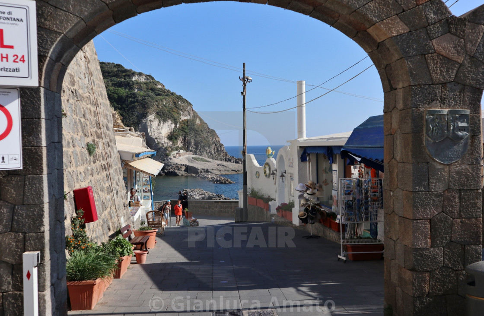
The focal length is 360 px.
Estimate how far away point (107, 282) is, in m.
5.344
